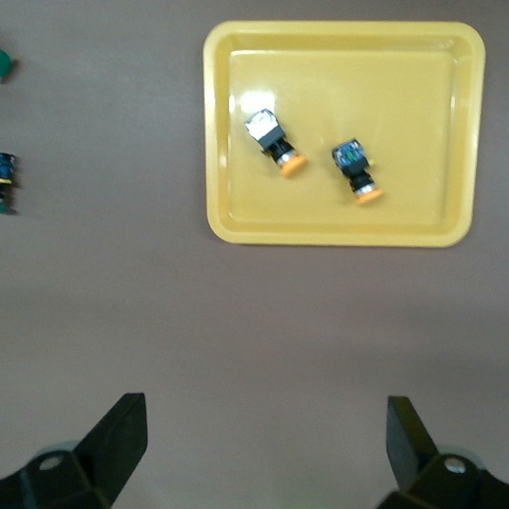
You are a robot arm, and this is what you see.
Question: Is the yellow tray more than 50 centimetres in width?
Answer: no

